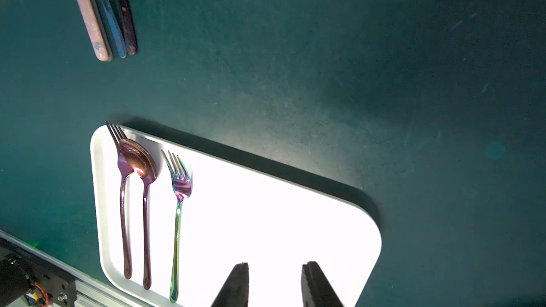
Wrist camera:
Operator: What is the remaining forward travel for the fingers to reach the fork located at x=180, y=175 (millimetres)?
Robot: About 123 millimetres
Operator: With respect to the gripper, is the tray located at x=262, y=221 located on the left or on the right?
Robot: Left
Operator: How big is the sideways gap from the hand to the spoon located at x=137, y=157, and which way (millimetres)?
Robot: 140 millimetres left
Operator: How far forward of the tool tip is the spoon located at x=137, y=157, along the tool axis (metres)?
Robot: About 0.124 metres
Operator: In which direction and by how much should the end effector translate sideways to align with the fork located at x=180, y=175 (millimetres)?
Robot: 100 millimetres left
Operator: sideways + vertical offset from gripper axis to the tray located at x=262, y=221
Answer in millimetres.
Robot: 14 millimetres left, 52 millimetres down
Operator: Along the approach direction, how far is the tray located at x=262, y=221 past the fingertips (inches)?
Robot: About 4.0 inches
